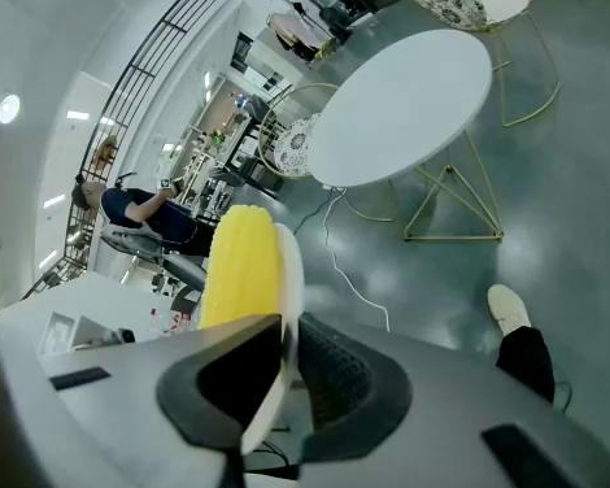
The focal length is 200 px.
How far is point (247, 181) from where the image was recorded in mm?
2287

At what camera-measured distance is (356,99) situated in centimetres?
44.2

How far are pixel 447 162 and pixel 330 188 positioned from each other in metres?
0.858

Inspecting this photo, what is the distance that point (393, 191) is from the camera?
1031 mm

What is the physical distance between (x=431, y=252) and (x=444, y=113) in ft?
2.249

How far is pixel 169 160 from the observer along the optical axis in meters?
4.042

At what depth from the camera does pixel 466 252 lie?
0.665 m

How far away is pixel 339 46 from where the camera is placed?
2732 millimetres

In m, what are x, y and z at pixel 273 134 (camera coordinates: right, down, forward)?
(-0.360, -1.262, 2.040)

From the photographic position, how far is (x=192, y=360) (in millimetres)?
62

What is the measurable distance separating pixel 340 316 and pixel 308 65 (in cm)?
508.3

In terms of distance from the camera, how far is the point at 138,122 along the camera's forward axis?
2.902 m

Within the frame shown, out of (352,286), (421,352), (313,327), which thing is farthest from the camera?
(352,286)

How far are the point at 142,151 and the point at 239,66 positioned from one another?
3981mm

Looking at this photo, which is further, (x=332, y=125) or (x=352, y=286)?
(x=352, y=286)

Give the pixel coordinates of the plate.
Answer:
(288,283)

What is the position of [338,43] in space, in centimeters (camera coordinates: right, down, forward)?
(70.5, -383.7, 268.3)

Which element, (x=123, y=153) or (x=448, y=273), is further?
(x=123, y=153)
